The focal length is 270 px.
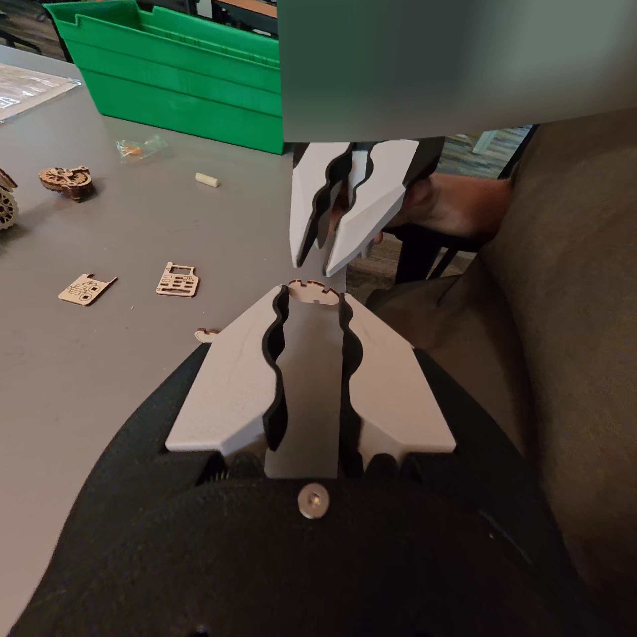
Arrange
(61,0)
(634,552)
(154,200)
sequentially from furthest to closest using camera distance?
(61,0) > (154,200) > (634,552)

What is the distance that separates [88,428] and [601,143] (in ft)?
1.08

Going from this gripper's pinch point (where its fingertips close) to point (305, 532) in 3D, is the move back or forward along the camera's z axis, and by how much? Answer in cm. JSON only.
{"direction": "back", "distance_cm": 10.7}

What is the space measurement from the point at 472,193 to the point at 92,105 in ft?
1.80

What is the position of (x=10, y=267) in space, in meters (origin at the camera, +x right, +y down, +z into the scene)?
(-0.234, -0.038, 0.203)

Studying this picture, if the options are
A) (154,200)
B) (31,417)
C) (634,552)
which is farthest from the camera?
(154,200)

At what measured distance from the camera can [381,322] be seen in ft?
0.35

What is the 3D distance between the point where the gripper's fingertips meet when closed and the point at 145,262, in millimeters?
173

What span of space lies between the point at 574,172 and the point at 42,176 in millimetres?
424

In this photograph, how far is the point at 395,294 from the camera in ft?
0.94

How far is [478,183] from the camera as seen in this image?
0.29 m

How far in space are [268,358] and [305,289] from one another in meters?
0.06

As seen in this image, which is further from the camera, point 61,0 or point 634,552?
point 61,0

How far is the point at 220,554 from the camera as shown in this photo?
0.04 meters

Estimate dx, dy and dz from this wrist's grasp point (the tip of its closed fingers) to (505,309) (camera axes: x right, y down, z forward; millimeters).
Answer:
(130, 8, 33)

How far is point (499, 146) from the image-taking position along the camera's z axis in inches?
131.04

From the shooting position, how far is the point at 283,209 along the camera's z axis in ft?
1.07

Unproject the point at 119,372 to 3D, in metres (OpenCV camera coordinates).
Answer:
(-0.127, 0.035, 0.171)

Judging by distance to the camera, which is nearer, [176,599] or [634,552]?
[176,599]

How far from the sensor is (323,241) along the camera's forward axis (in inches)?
7.89

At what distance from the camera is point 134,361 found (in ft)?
0.58

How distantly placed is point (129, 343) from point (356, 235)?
0.553ft

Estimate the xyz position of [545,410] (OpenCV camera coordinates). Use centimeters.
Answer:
(11.4, 4.6, 13.3)

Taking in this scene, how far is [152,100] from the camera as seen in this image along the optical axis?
36.7 cm

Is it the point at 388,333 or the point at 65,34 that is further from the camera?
the point at 65,34

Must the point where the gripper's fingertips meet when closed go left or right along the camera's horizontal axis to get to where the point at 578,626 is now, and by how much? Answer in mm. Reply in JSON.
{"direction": "right", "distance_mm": 38}
